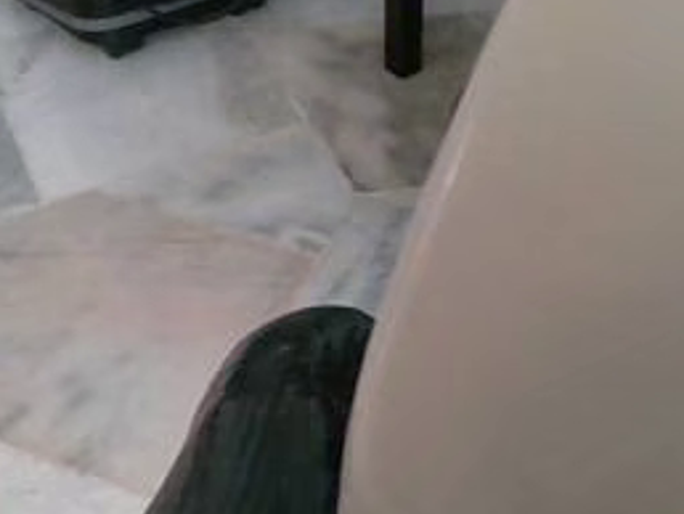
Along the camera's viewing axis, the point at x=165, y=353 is 38.0in out.
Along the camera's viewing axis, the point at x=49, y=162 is 45.3in out.
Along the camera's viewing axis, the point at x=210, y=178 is 44.3in out.
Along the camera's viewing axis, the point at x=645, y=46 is 2.5in out.
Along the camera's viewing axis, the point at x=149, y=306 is 39.6in out.
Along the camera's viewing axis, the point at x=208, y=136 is 46.1in out.
